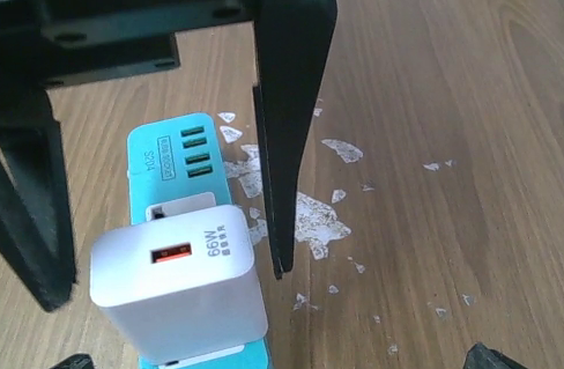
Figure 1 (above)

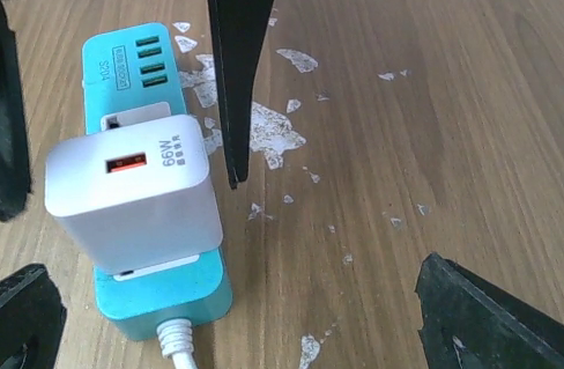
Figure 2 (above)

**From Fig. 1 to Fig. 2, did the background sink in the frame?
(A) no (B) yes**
(A) no

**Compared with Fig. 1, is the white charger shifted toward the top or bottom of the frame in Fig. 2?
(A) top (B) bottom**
(A) top

